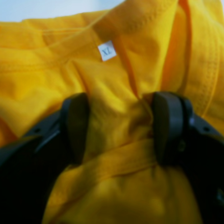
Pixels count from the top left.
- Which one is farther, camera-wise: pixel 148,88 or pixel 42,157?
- pixel 148,88
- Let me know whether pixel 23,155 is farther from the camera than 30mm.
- yep
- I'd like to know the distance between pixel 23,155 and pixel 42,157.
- roughly 9mm
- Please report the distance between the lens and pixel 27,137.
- roughly 75mm
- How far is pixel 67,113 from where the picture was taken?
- roughly 84mm
